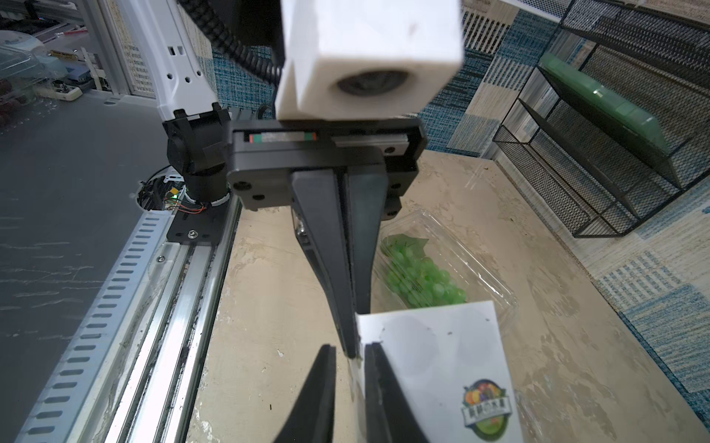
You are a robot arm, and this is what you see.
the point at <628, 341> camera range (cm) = 44.7
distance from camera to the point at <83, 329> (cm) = 27.8
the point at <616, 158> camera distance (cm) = 52.3
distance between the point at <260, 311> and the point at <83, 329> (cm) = 18.7
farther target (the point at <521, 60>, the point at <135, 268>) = point at <521, 60>
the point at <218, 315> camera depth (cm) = 32.1
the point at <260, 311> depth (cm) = 33.7
